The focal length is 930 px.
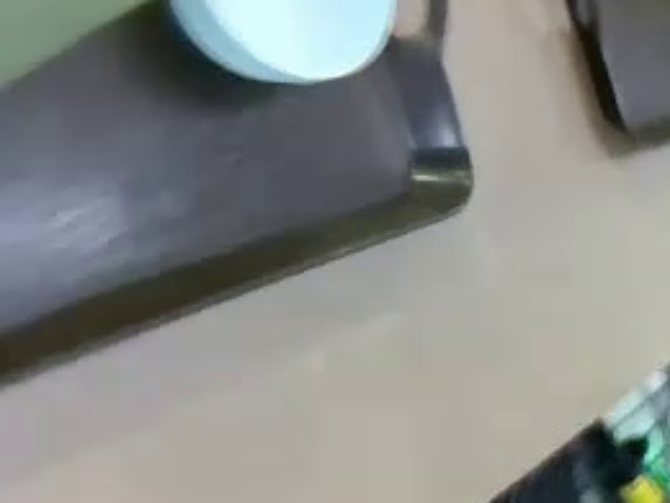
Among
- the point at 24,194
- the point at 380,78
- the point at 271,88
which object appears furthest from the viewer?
the point at 380,78

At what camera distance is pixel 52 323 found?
350mm

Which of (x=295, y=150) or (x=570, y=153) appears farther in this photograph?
(x=570, y=153)

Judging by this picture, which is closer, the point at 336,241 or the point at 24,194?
the point at 24,194

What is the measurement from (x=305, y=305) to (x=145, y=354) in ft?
0.29

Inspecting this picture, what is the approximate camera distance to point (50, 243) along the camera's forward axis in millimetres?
361

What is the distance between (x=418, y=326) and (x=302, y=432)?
9.5 cm

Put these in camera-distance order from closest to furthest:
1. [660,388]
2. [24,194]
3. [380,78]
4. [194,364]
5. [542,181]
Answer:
1. [24,194]
2. [194,364]
3. [380,78]
4. [542,181]
5. [660,388]

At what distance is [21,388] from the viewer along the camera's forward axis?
1.143 ft

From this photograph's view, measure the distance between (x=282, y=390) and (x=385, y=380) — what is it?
0.213 feet

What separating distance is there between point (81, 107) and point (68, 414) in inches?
4.88

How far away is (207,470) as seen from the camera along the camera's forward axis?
39.5cm

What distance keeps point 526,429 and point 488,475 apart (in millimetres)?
45

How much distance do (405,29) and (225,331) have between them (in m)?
0.20

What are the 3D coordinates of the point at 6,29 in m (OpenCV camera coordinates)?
(-0.089, -0.060, 0.239)

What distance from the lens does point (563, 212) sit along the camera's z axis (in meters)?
0.59

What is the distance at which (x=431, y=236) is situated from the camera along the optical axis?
20.04 inches

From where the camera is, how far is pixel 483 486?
505mm

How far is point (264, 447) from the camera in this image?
16.42 inches

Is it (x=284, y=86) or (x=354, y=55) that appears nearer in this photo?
(x=354, y=55)

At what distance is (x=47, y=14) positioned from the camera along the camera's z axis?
0.23 meters

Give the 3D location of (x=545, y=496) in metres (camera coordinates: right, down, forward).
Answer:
(0.170, 0.200, 0.735)

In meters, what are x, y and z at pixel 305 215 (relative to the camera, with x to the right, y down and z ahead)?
(-0.014, -0.017, 0.450)
